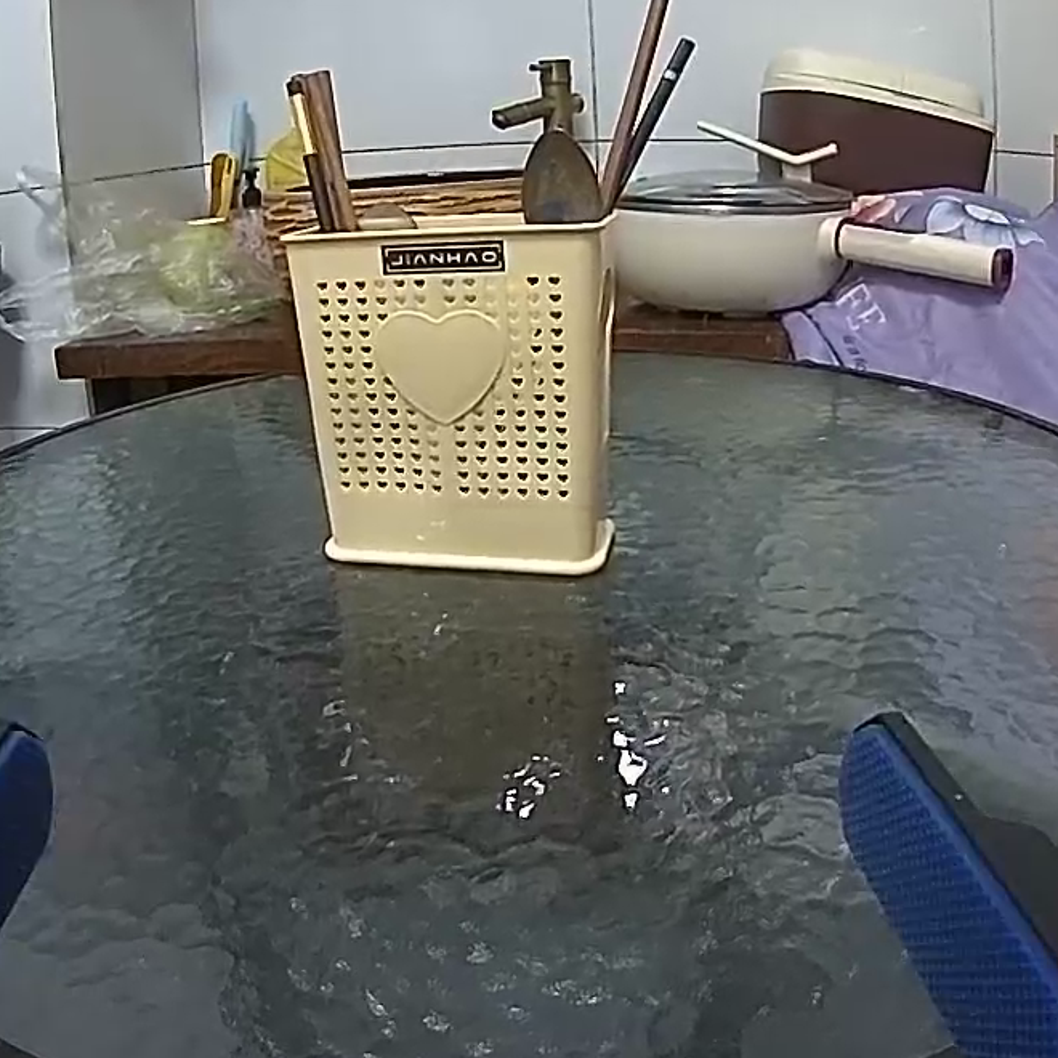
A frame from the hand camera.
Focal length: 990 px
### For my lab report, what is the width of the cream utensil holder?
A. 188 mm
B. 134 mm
B

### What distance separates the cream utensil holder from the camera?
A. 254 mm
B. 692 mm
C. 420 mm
C

